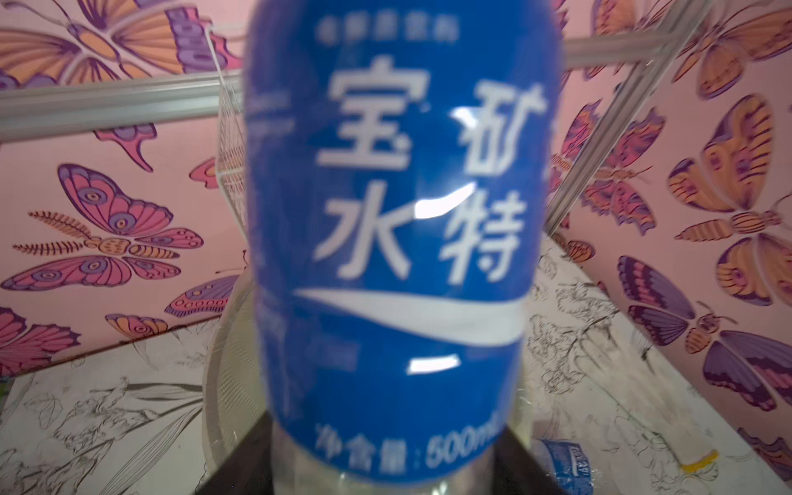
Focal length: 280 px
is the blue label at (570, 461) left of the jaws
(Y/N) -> N
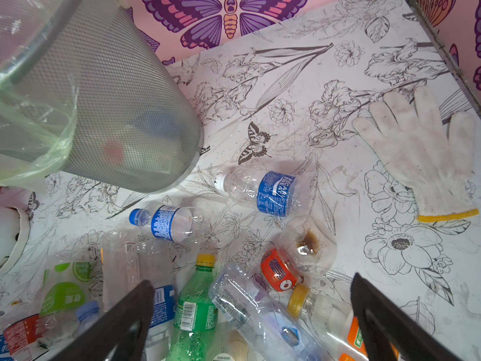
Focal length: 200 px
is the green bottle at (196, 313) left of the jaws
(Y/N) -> Y
